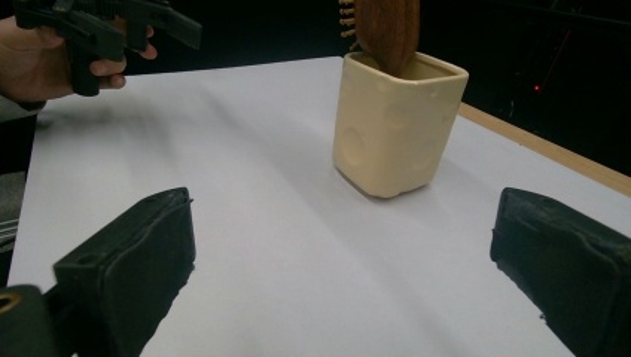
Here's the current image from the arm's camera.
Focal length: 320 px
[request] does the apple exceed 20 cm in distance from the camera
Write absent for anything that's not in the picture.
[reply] absent
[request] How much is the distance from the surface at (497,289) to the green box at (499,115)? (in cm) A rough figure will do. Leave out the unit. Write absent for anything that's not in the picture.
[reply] absent
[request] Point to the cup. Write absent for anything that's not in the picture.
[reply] (395,124)
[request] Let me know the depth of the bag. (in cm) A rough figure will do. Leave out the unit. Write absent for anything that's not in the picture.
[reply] absent
